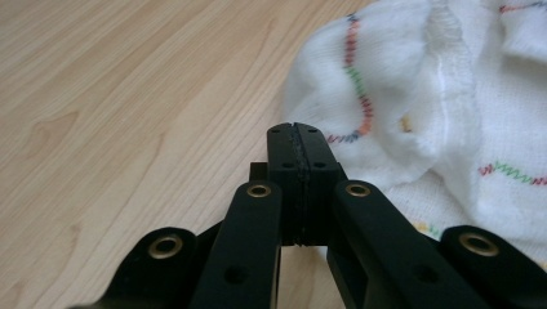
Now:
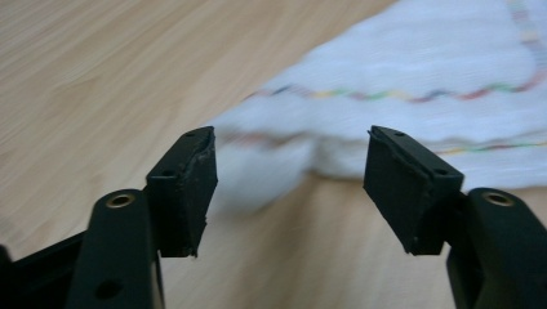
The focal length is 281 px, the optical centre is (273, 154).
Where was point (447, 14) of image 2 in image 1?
[459, 18]
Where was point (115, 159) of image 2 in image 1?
[96, 203]
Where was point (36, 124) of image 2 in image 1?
[13, 166]
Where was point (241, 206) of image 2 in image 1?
hidden
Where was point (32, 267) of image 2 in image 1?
on the gripper
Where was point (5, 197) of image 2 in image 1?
out of view
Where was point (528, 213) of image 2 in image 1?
on the gripper
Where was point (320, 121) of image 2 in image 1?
hidden
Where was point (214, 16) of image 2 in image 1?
[202, 34]
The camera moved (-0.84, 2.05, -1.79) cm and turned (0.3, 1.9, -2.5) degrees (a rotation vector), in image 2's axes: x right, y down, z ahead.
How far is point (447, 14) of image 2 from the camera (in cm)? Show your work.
Same point in image 1: (459, 18)
Lens distortion: small
With the camera's turn undone = (459, 18) rotated by (-0.3, -1.9, 2.5) degrees = (451, 31)
Parallax in y = 31 − 14 = 17 px
Pixels from centre = 31 − 154 = -123 px
Depth = (focal length × move down − pixels from centre × move ahead) / parallax = (281 × 2.05 − (-123) × (-1.79)) / 17 = (576.05 − 220.17) / 17 = 355.88 / 17 = 20.9 cm
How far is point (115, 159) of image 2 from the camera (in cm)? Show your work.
Same point in image 1: (96, 203)
Lens distortion: small
With the camera's turn undone = (96, 203) rotated by (-0.3, -1.9, 2.5) degrees = (80, 197)
Parallax in y = 197 − 159 = 38 px
Pixels from centre = 197 − 154 = 43 px
Depth = (focal length × move down − pixels from centre × move ahead) / parallax = (281 × 2.05 − 43 × (-1.79)) / 38 = (576.05 − (-76.97)) / 38 = 653.02 / 38 = 17.2 cm
